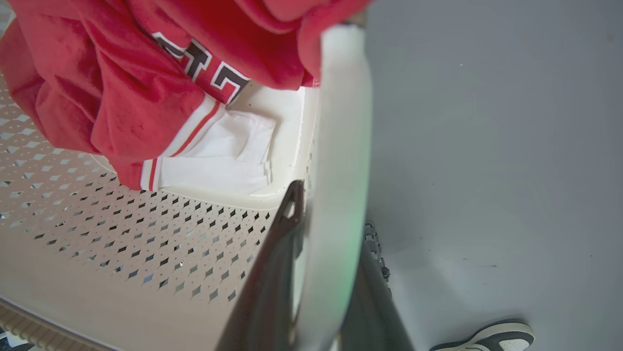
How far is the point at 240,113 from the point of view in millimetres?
220

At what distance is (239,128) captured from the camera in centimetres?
22.2

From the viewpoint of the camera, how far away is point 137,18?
169 millimetres

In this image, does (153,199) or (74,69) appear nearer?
(74,69)

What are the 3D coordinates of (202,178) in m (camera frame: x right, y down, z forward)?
(-0.115, 0.007, 0.258)

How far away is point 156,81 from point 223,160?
8.8cm

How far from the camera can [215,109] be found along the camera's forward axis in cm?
20.6

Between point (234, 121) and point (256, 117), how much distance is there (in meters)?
0.020

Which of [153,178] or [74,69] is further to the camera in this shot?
[153,178]

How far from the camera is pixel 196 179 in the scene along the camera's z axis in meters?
0.259

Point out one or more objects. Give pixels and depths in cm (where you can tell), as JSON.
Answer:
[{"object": "shoe", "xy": [486, 339]}, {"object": "grey floor", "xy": [486, 146]}, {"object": "white cloth", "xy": [219, 156], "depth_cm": 23.8}]

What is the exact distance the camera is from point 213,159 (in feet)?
0.794

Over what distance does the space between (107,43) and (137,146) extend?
0.264 ft

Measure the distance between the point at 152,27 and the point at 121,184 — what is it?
184mm

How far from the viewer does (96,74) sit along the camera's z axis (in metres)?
0.186

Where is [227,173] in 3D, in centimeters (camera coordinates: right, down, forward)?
(-8.6, 0.1, 25.0)

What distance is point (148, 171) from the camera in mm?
254
